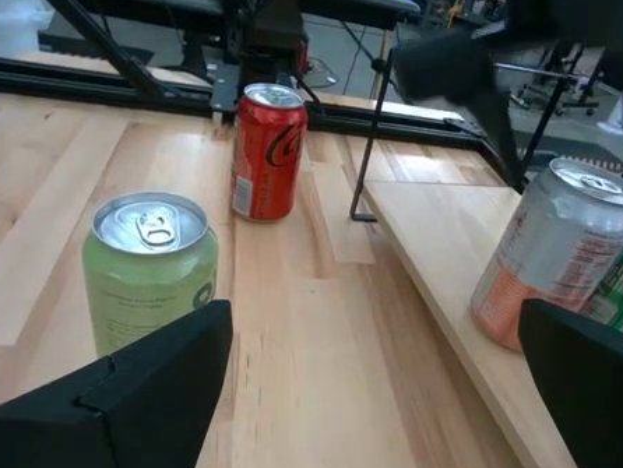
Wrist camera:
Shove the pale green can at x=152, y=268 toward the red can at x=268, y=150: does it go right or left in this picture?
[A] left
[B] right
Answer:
[B]
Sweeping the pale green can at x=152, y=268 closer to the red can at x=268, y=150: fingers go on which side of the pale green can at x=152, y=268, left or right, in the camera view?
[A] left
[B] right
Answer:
[A]
